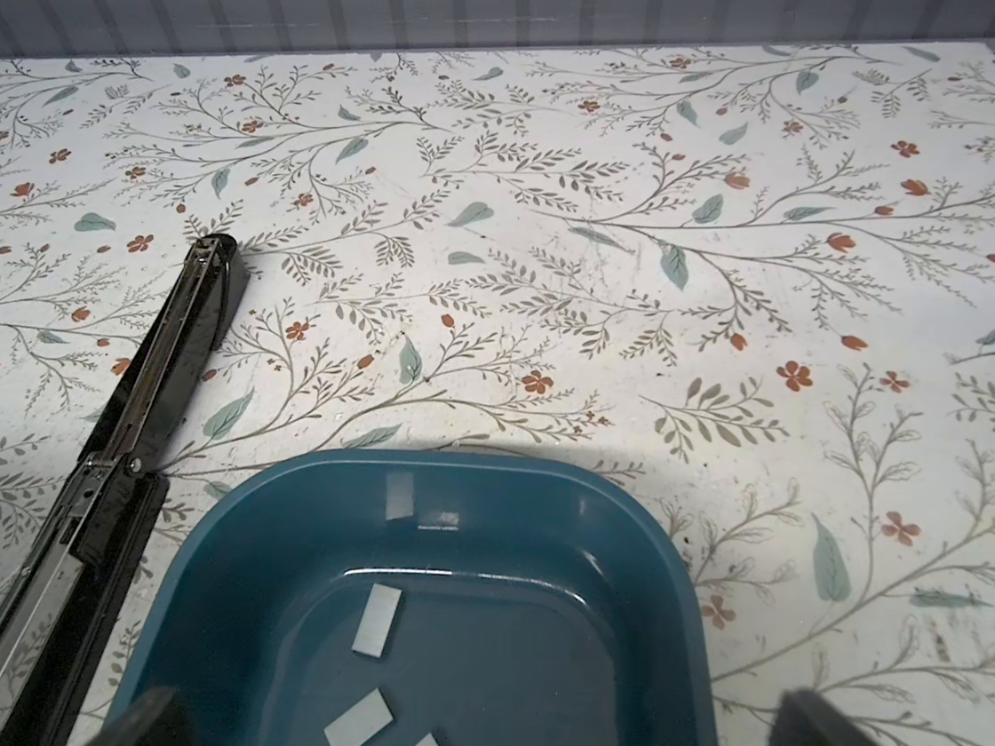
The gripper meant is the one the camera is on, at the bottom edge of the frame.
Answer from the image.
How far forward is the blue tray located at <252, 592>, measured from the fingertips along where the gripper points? 0.104 m.
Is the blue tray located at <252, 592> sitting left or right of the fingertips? Left.
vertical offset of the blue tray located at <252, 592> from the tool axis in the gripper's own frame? Down 0.078 m.
